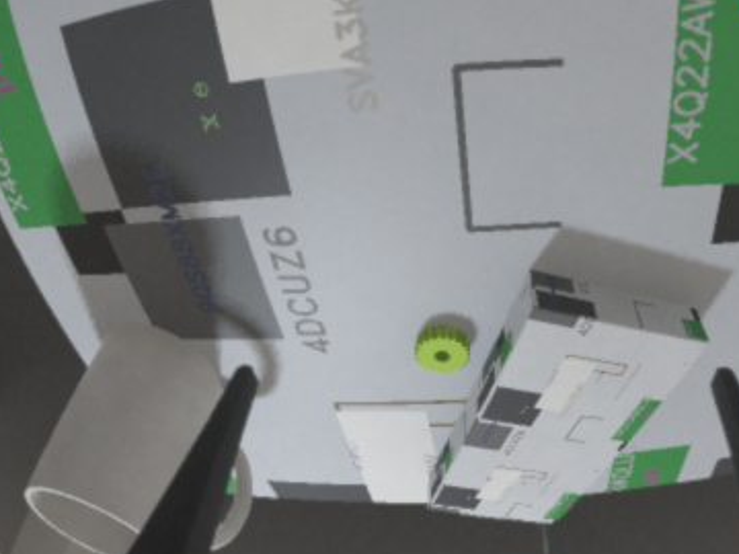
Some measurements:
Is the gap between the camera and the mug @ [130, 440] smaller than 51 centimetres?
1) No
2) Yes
2
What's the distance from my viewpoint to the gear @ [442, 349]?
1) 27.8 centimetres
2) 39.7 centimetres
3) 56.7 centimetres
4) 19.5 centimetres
1
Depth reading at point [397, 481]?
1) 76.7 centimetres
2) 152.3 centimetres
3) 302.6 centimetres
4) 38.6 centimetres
4
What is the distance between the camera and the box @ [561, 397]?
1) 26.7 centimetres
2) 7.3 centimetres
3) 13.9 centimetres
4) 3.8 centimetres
1
